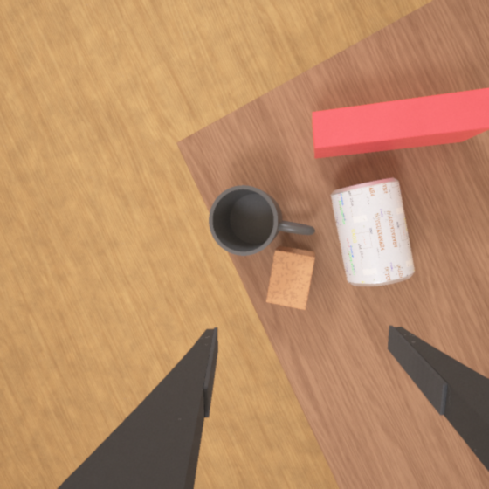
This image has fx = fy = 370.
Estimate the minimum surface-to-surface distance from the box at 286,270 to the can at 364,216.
0.030 m

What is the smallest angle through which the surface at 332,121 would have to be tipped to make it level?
0°

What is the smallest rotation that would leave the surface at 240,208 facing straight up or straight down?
0°

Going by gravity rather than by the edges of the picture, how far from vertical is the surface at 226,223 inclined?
3°

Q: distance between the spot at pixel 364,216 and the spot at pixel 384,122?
0.096 m

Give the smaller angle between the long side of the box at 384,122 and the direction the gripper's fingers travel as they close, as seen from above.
4°

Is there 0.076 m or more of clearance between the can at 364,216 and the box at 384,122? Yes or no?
No

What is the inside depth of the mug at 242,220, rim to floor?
0.079 m

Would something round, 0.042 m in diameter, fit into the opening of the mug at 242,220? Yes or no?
Yes

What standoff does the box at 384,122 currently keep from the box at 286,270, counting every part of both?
0.115 m

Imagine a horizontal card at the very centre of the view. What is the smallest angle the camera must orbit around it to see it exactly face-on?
12°

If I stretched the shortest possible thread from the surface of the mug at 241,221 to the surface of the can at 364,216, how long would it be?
0.025 m

